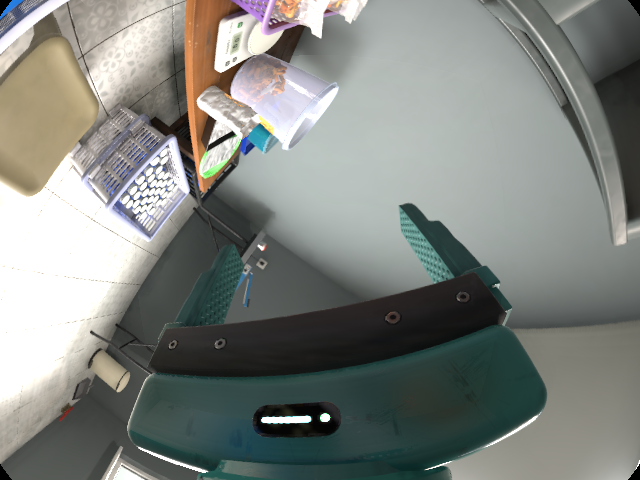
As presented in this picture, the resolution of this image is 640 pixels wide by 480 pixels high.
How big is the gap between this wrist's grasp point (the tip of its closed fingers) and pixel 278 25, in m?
0.387

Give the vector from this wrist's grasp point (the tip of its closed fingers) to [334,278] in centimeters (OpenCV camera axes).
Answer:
(15.5, 40.9, 231.0)

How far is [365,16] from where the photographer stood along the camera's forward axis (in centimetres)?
42.2

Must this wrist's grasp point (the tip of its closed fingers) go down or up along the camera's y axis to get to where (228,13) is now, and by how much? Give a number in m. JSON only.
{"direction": "up", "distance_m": 0.408}

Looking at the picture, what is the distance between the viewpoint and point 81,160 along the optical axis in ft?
1.613

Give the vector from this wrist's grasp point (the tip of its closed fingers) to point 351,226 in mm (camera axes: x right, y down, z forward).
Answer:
(192, -80, 1257)

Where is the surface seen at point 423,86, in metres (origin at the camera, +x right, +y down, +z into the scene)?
(0.297, -0.441, 0.531)

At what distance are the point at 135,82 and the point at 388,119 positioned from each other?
0.915 m

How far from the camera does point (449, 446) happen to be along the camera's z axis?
0.085ft

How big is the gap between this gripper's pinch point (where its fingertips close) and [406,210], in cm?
5.9

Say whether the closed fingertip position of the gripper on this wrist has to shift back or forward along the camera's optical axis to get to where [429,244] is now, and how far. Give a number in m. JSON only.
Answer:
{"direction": "back", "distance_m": 0.051}

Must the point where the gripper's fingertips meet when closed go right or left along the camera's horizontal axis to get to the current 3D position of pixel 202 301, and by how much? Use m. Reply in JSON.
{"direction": "left", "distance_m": 0.056}

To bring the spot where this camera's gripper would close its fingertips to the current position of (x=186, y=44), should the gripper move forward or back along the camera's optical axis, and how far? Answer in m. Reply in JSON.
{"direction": "forward", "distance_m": 0.113}

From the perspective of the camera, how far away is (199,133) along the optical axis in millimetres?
534

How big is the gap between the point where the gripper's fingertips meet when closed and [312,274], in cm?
236.4

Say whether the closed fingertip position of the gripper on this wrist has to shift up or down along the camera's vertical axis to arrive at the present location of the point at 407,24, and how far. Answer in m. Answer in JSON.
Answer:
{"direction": "up", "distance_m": 0.551}

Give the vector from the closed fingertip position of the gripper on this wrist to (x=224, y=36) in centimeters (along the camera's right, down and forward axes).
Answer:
(-17.2, -36.9, 13.7)

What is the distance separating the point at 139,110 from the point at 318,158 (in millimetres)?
831

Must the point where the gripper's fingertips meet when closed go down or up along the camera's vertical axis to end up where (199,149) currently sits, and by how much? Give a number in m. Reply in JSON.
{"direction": "up", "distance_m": 0.266}

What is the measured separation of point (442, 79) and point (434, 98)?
0.070 m
